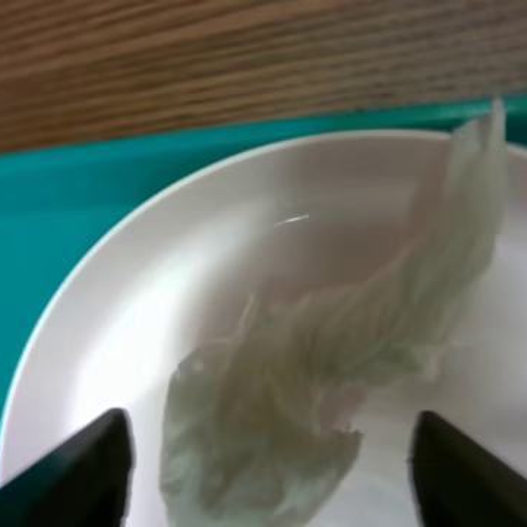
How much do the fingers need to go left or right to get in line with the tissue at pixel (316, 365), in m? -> 0.011 m right.
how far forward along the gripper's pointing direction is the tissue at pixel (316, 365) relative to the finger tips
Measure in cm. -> 1.9 cm.
